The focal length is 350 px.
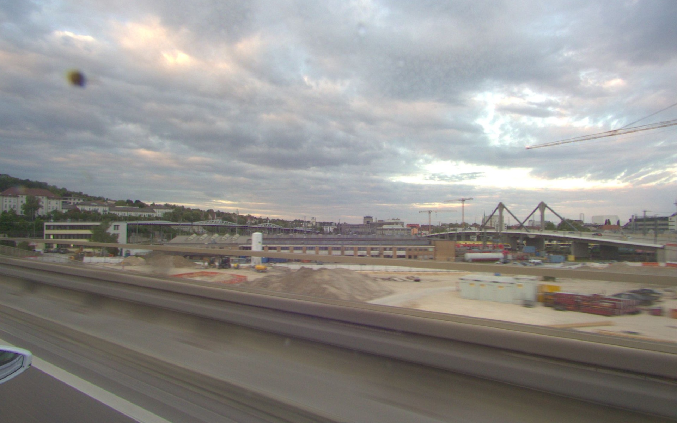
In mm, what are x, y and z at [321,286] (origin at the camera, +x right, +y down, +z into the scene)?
(-2265, 8694, 45530)

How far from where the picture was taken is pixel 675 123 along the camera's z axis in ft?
213

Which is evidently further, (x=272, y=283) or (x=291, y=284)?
(x=272, y=283)

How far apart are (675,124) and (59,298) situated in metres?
91.7

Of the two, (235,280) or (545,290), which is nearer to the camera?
(545,290)

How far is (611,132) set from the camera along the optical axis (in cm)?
7443

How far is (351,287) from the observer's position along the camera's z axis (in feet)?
158

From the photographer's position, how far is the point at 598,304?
41607 millimetres

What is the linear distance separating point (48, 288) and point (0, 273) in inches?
99.8

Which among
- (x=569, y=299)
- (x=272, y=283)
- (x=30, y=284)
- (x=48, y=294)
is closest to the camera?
(x=48, y=294)

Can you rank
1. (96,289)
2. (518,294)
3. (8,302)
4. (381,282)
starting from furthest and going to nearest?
(381,282) > (518,294) > (8,302) > (96,289)

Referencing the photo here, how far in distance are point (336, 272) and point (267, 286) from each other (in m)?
10.7

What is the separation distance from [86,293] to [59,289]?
3.27 feet

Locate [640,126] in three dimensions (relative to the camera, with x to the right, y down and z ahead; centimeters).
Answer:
(6090, -1776, 6999)

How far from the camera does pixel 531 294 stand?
152ft

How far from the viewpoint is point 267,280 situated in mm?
53243

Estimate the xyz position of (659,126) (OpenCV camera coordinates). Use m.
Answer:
(61.72, -16.89, 66.66)

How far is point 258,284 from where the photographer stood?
5233 centimetres

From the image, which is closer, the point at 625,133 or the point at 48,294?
the point at 48,294

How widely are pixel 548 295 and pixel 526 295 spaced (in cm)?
266

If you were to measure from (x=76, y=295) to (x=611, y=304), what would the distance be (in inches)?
2036

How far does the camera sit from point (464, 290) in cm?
5120

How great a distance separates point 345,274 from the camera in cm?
5238
